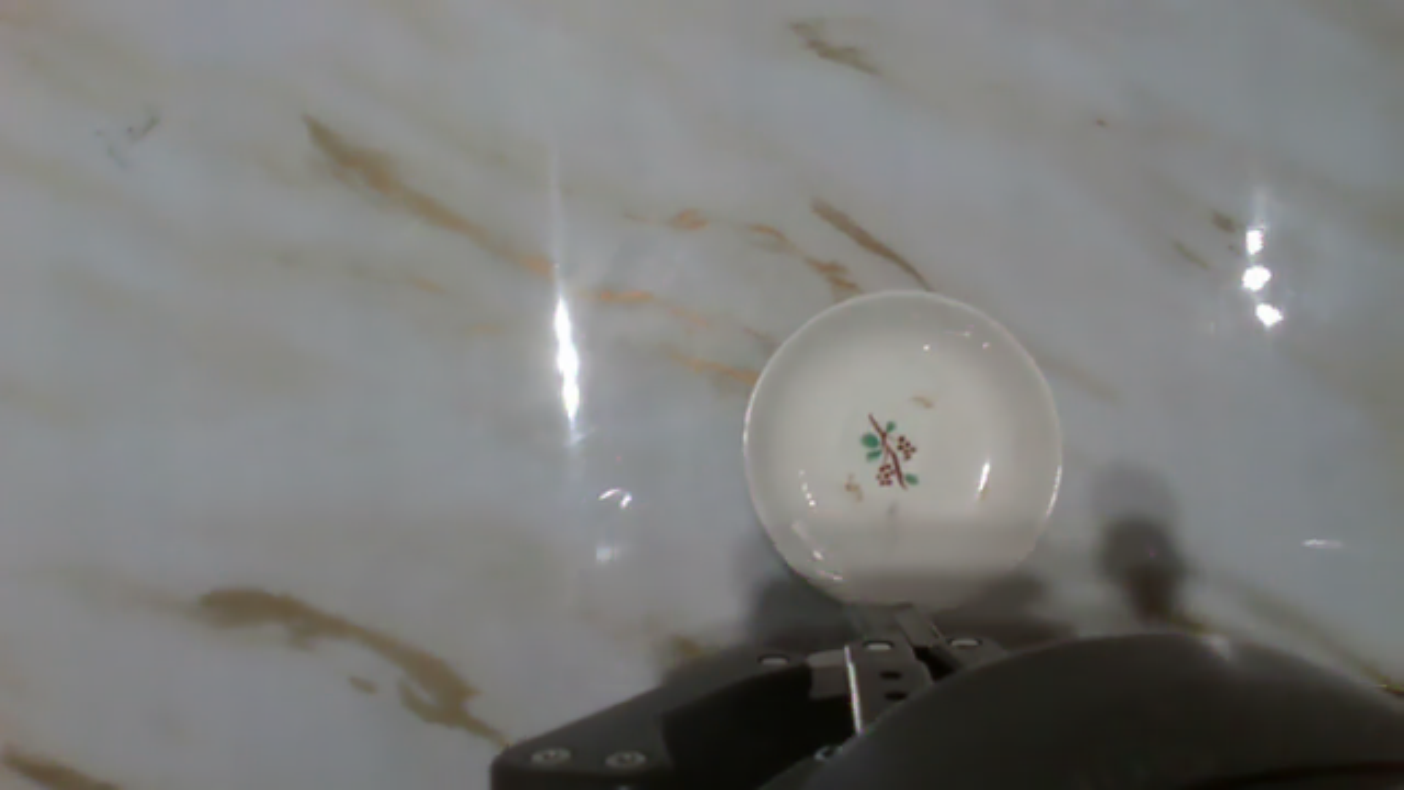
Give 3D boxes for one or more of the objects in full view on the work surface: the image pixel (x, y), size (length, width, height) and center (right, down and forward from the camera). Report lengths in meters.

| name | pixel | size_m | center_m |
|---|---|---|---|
| white ceramic bowl | [900, 446] | [0.100, 0.098, 0.016] | [0.065, 0.018, 0.324] |

